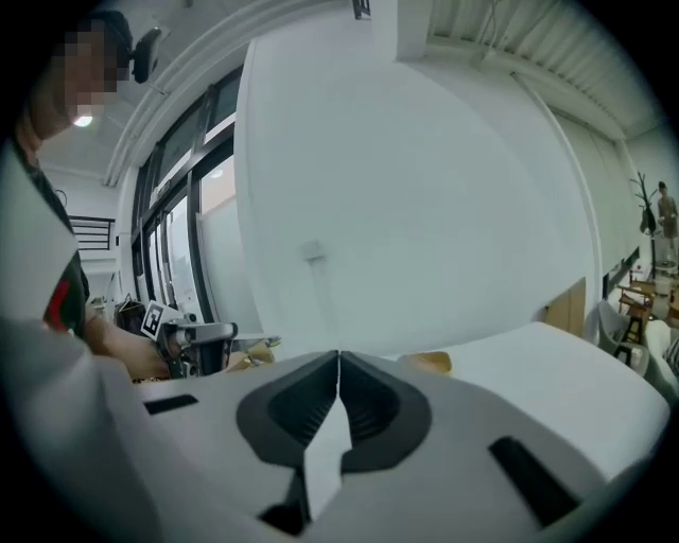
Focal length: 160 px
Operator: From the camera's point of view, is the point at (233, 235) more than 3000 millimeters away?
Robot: no
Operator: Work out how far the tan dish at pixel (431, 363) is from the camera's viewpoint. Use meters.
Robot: roughly 0.427 meters
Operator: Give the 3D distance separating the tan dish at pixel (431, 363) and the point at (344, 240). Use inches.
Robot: roughly 22.4 inches
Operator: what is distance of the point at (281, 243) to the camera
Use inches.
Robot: roughly 29.4 inches
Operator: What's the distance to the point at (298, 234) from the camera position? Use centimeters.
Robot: roughly 72.7 centimeters
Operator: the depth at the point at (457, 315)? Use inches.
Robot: roughly 24.4 inches
